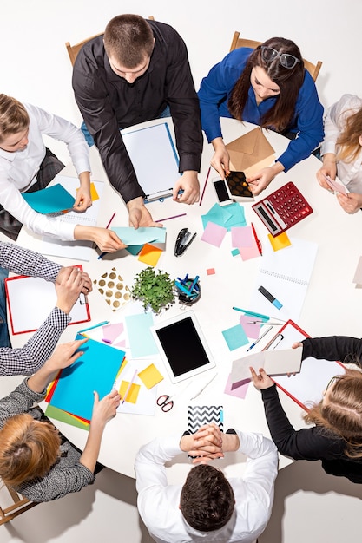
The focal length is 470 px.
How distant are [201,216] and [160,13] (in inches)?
78.7

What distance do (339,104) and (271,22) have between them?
4.57ft

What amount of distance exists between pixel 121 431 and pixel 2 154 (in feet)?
4.22

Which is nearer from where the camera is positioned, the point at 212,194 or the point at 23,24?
the point at 212,194

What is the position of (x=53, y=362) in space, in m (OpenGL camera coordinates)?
(-0.49, -0.35, -1.83)

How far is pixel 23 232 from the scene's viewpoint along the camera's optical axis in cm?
207

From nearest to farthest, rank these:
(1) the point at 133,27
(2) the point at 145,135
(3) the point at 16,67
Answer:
(1) the point at 133,27, (2) the point at 145,135, (3) the point at 16,67

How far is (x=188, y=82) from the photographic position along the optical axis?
7.23 feet

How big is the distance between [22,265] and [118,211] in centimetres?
47

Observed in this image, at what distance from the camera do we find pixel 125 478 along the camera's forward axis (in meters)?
2.46

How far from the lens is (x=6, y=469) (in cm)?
168

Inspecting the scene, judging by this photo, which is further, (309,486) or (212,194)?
(309,486)

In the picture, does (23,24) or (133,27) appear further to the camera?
(23,24)

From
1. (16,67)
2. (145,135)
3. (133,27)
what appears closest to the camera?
(133,27)

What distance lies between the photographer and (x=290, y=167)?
2100 mm

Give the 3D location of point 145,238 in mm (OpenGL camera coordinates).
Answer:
(-144, 131, -1903)

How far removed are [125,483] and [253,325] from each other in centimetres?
119

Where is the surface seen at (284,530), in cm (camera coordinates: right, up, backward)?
(53, -133, -242)

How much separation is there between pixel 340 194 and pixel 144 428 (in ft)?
4.16

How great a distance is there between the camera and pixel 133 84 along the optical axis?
2131 millimetres

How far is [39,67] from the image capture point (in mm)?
3193

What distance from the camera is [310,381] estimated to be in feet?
6.11

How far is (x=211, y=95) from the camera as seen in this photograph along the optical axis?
2285 millimetres
